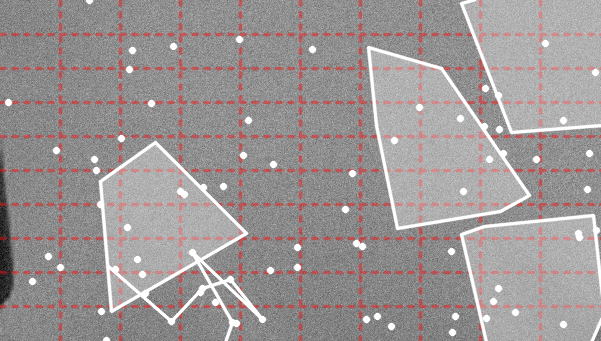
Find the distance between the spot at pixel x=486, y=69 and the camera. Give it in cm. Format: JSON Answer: {"answer_cm": 25.3}
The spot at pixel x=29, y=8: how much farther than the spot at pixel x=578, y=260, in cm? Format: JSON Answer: {"answer_cm": 7.3}
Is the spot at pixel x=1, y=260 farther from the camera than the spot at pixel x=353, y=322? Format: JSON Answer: {"answer": false}
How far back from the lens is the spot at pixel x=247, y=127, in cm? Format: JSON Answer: {"answer_cm": 23.4}
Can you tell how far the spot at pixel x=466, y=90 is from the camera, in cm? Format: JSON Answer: {"answer_cm": 24.6}
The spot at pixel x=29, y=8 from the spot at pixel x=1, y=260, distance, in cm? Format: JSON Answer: {"answer_cm": 21.6}
